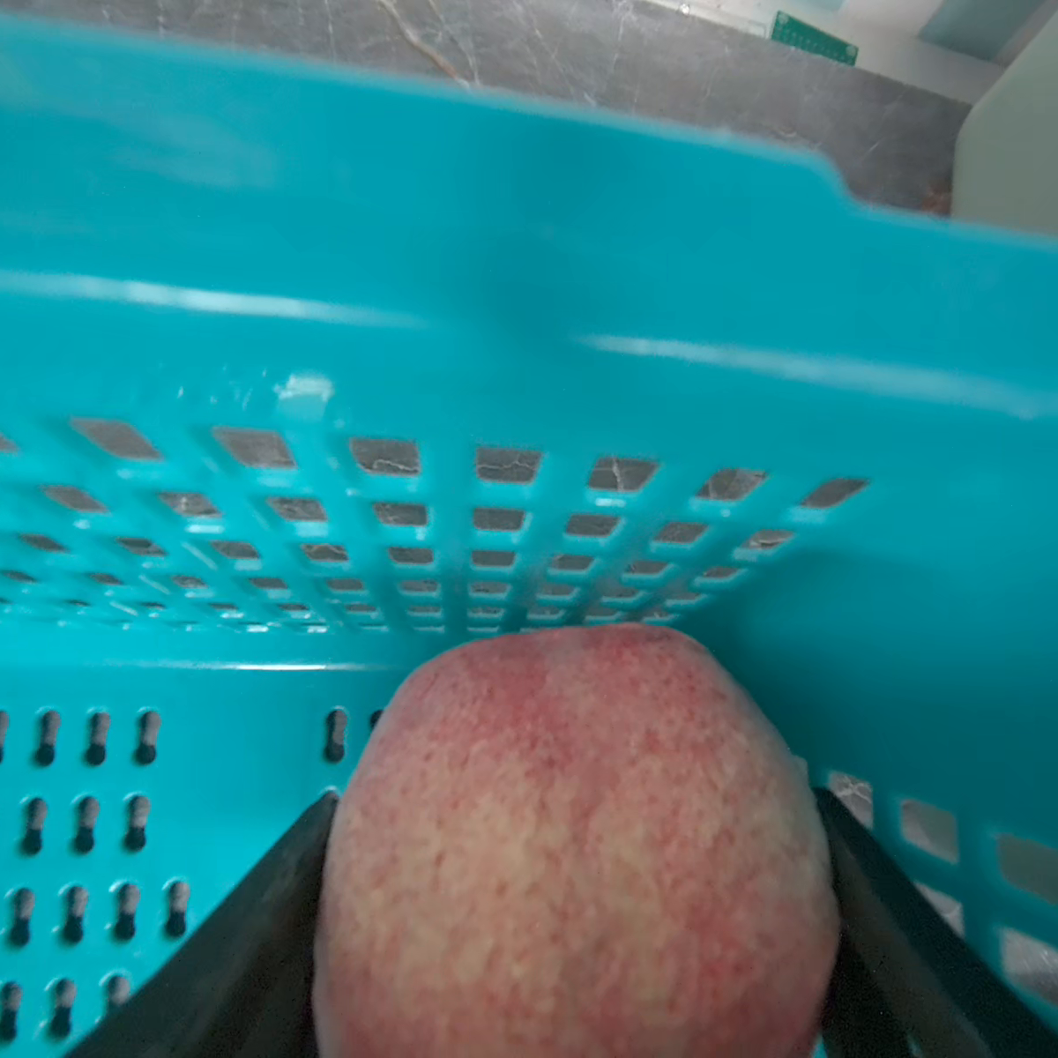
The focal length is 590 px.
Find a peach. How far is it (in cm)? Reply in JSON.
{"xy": [578, 897], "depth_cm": 6.6}
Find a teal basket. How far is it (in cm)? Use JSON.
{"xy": [173, 428], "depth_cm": 5.1}
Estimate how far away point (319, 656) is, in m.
0.126
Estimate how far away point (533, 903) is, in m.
0.066
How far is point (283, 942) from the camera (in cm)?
8.0
